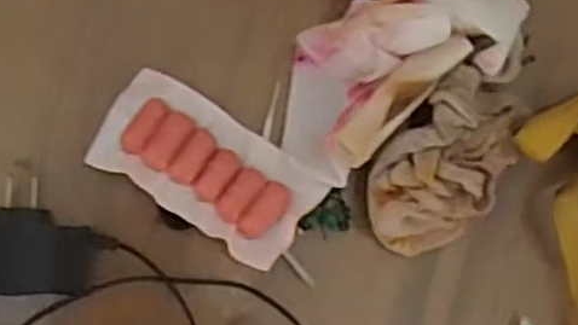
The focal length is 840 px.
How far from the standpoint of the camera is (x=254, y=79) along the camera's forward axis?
47.9 cm

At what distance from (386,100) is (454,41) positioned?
0.047m

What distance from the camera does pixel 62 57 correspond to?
1.496 ft

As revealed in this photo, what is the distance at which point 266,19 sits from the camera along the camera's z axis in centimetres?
47.6

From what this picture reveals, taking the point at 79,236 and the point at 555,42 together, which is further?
the point at 555,42

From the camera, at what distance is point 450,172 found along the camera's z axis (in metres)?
0.439

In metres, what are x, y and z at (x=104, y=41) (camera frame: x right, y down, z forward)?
(-0.103, -0.068, 0.462)

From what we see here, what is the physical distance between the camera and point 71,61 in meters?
0.458

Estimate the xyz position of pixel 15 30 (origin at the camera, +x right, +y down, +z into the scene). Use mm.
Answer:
(-150, -72, 448)

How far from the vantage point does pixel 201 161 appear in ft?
1.449

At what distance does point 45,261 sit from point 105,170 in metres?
0.057

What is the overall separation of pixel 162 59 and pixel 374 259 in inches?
6.45

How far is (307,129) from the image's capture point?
46.4 cm

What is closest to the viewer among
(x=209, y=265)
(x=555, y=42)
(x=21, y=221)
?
(x=21, y=221)

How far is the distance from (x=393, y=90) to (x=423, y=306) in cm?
12.6

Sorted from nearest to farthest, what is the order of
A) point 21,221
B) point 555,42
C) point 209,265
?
point 21,221
point 209,265
point 555,42

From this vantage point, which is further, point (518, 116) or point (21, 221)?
point (518, 116)

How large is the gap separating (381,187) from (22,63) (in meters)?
0.207

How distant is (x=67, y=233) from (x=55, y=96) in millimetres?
81

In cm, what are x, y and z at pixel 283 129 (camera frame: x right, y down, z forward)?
(-0.3, -1.8, 46.9)

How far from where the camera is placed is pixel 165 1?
0.467 meters

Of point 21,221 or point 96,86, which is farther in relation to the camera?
point 96,86

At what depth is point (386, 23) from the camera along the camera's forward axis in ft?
1.381
